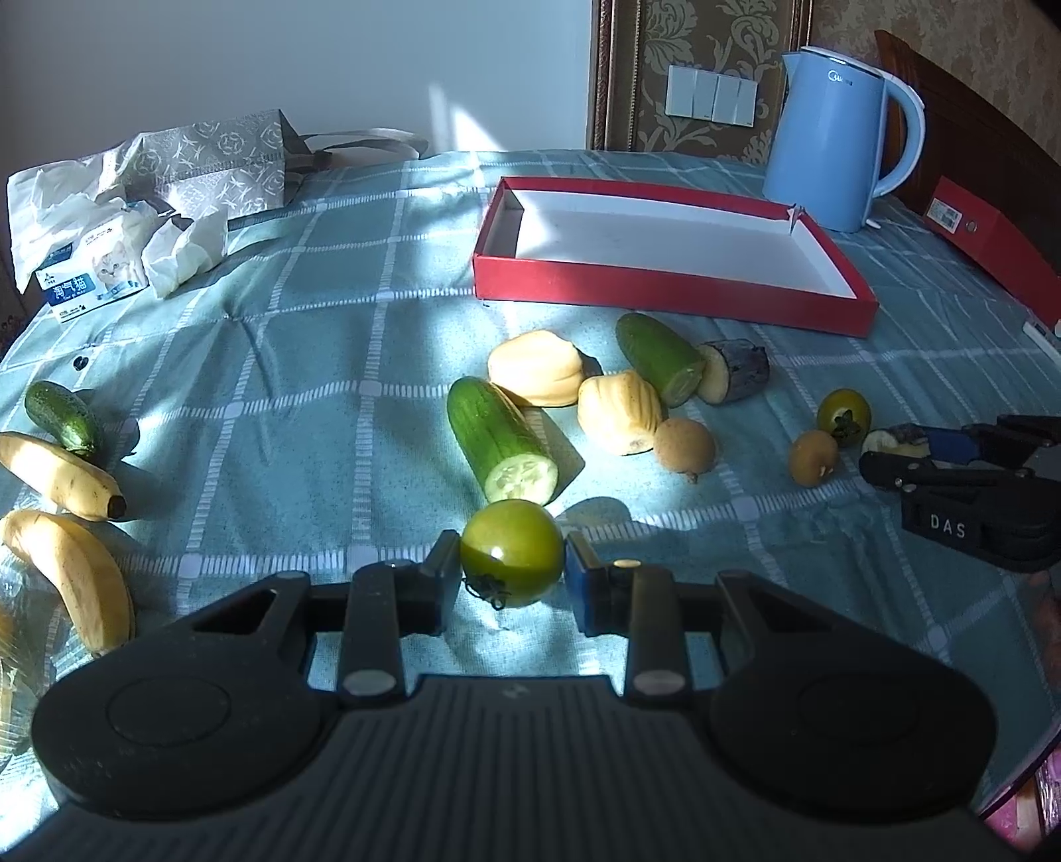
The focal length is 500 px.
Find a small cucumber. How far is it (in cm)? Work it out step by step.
Pixel: (510, 465)
Endpoints: (466, 460), (528, 427)
Size in pixels = √((528 - 466)² + (460 - 427)²) = 70 px
Physical size ≈ 3.1 cm
Distance = focal length × physical size / size in pixels = 500 × 3.1 / 70 = 22.1 cm
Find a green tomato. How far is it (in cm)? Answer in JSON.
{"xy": [510, 543], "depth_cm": 13.7}
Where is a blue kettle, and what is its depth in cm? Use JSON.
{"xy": [827, 150], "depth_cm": 44.9}
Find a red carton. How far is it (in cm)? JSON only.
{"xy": [646, 246], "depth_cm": 40.3}
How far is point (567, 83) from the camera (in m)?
0.68
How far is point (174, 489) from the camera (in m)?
0.22
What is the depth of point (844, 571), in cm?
19.2
